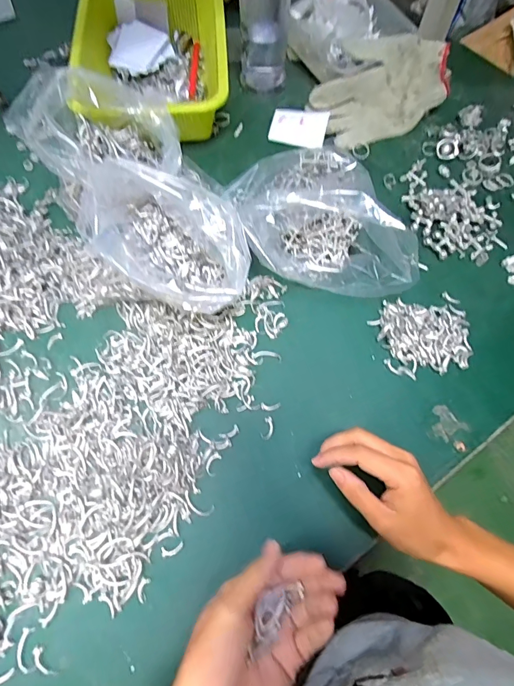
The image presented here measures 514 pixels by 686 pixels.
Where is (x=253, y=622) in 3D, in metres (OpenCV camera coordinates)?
(-0.003, 0.180, 0.266)

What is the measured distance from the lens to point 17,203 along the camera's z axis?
0.504 metres

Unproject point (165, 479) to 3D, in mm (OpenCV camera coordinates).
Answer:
(-84, 125, 376)

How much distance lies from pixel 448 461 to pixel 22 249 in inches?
19.58

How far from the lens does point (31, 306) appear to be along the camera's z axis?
0.449m

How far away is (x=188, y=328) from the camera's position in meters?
0.434

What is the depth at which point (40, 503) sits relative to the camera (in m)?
0.370

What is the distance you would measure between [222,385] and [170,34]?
546mm

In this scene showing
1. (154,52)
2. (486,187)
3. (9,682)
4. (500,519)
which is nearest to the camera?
(9,682)

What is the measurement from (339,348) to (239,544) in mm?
214

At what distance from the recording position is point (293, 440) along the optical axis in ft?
1.311

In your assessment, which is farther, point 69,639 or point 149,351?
point 149,351

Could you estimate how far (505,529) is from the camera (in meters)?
1.047

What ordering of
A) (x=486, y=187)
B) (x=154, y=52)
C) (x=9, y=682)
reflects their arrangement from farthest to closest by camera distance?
1. (x=154, y=52)
2. (x=486, y=187)
3. (x=9, y=682)

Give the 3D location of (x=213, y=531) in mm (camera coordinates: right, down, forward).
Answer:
(-39, 168, 368)

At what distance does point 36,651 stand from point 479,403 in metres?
0.447

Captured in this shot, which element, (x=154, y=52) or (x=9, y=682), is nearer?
(x=9, y=682)

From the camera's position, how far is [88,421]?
0.398 meters

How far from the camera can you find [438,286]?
0.465 m

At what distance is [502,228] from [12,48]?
2.445 feet

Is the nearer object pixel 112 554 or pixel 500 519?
pixel 112 554

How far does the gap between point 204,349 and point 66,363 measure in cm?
14.5

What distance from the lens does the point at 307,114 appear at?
0.563 m
